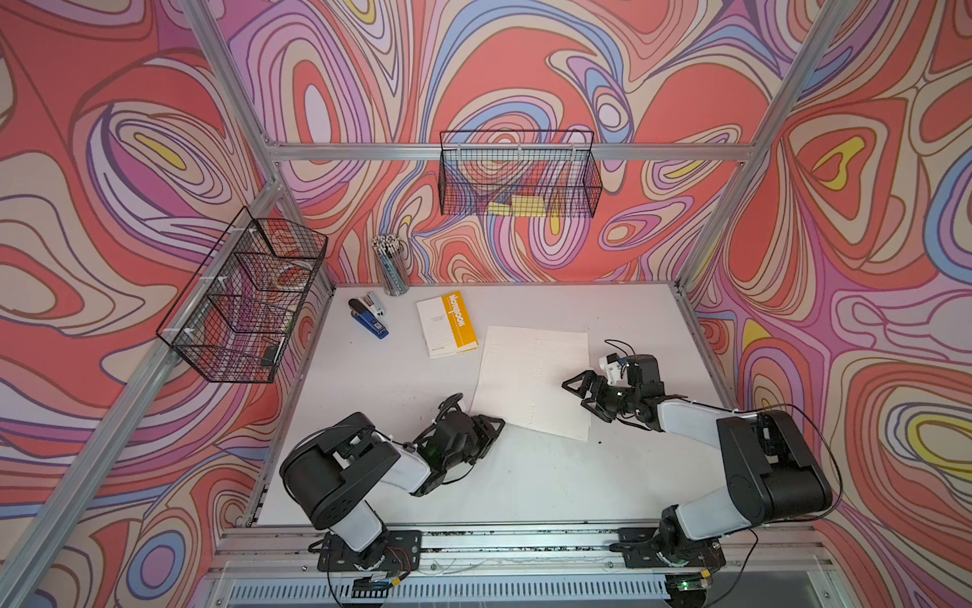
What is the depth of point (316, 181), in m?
0.98
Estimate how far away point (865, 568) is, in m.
0.67
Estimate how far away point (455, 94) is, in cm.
83.5
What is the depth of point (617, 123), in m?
0.89
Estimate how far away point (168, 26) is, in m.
0.65
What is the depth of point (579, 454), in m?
0.88
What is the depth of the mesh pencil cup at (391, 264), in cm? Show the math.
True span ≈ 20.0 cm
Edge pixels: (385, 233), (397, 296)
Apparent span = √((397 - 385)² + (296 - 233)²) = 64 px
Focal length ≈ 370 px
Depth = focal length × true span / apparent span = 370 × 20.0 / 64 = 115.6 cm
